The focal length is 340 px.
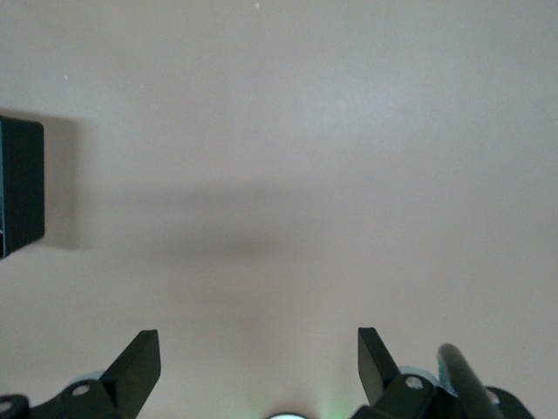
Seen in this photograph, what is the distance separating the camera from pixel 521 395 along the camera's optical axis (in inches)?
26.26

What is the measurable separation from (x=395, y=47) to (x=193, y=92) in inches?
13.85

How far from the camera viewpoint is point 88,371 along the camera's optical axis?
72.1 centimetres

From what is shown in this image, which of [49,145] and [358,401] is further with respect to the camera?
[358,401]

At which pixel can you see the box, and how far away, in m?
[20, 187], 0.571 m

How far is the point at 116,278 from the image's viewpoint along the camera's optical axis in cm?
67.2

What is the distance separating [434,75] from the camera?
0.560m

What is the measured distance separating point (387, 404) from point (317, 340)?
0.619m

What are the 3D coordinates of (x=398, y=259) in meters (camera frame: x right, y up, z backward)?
(0.219, -0.091, -0.628)

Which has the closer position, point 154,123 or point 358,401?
point 154,123

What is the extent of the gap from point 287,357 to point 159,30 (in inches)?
25.81

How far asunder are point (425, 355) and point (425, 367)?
0.027m

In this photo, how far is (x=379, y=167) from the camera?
59.6cm

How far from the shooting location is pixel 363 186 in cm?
60.5

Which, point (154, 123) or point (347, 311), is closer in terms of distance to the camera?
point (154, 123)

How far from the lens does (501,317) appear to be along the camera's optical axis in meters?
0.637

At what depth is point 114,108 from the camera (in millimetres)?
605

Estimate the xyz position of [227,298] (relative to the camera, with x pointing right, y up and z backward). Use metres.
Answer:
(-0.105, -0.173, -0.664)
